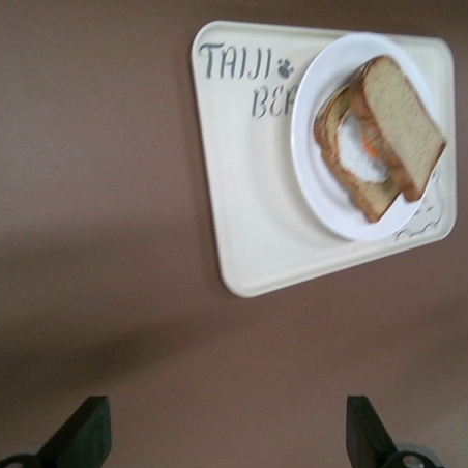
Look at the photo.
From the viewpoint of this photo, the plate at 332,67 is 16.6 inches away.
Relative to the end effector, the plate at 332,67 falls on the right.
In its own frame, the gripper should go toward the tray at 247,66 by 0.1 inches to the right and 8.9 inches up.
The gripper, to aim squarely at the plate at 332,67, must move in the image up.
